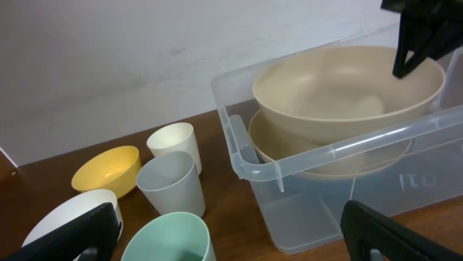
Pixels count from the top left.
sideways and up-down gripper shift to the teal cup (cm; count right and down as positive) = -6, 13
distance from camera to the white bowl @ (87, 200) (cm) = 36
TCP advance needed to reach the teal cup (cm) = 9
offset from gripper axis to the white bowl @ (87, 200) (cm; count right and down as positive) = -22, 18
